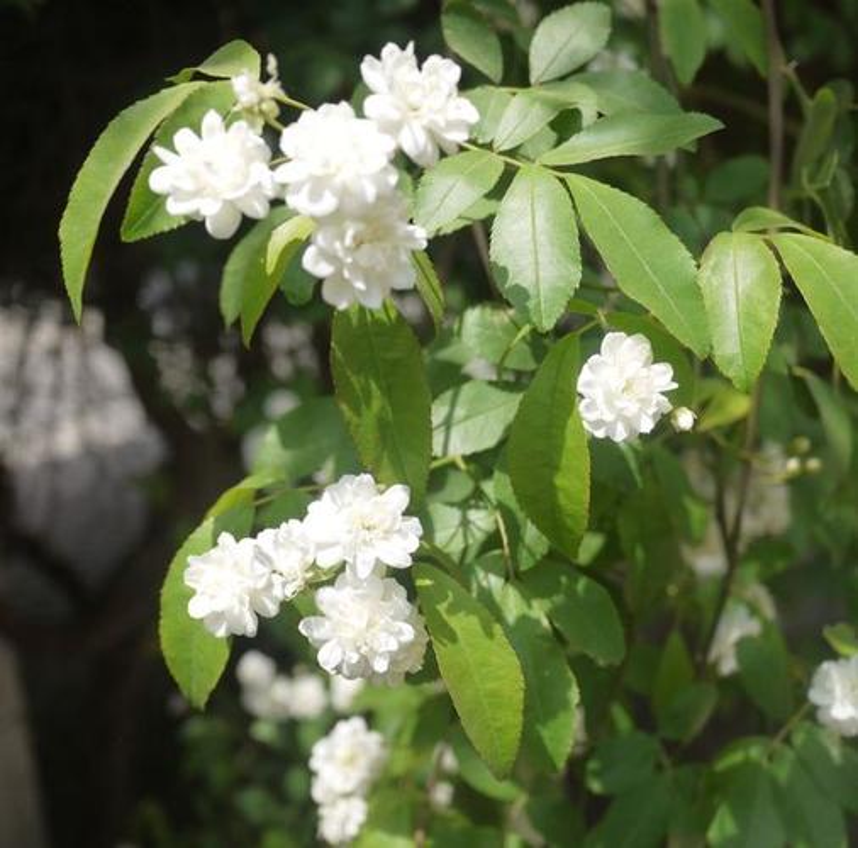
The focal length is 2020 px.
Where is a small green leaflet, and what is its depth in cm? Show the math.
Pixel: (107, 180)
Opposite edges: (68, 297), (165, 89)
Size in pixels = √((165 − 68)² + (297 − 89)²) = 230 px
Actual size ≈ 4.8 cm
Depth = focal length × actual size ÷ size in pixels = 2020 × 4.8 ÷ 230 = 42.2 cm
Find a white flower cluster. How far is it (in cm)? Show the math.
Pixel: (326, 170)
Opposite edges: (153, 190), (465, 139)
Size in pixels = √((465 − 153)² + (190 − 139)²) = 316 px
Actual size ≈ 6.0 cm
Depth = focal length × actual size ÷ size in pixels = 2020 × 6.0 ÷ 316 = 38.4 cm
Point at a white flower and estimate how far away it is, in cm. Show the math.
Pixel: (216, 175)
Opposite edges: (155, 168), (273, 184)
Size in pixels = √((273 − 155)² + (184 − 168)²) = 119 px
Actual size ≈ 2.3 cm
Depth = focal length × actual size ÷ size in pixels = 2020 × 2.3 ÷ 119 = 39.0 cm
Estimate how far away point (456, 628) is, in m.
0.417
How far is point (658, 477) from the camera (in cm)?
52.2
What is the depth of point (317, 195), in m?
0.371
